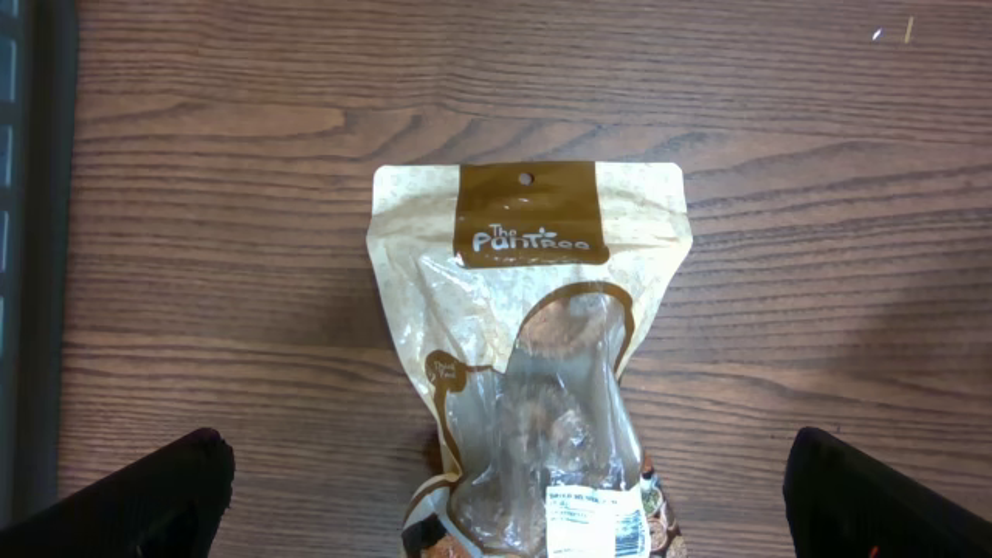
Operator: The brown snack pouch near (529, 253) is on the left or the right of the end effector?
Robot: right
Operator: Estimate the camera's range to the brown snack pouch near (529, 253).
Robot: 227 mm
